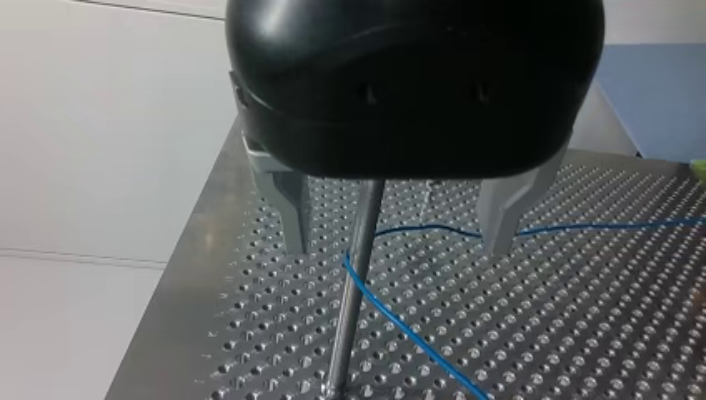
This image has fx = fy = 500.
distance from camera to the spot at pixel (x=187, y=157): 1.23 m
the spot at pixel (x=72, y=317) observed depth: 1.20 m
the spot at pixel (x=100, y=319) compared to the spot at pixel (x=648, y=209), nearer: The spot at pixel (x=648, y=209)
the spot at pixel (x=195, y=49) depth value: 1.10 m
